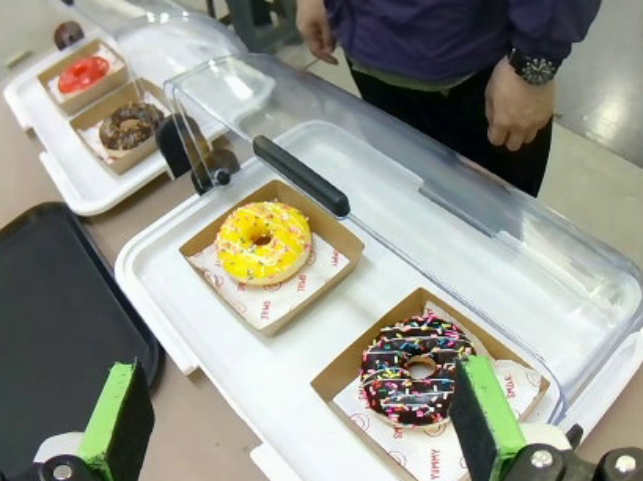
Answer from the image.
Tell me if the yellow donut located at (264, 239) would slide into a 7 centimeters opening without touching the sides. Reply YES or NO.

NO

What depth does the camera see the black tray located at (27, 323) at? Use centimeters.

Approximately 56.1 centimeters

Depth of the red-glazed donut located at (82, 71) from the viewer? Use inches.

Approximately 34.0 inches

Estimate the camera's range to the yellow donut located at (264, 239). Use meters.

Approximately 0.564 meters

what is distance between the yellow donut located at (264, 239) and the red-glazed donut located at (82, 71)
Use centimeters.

Approximately 52.2 centimeters

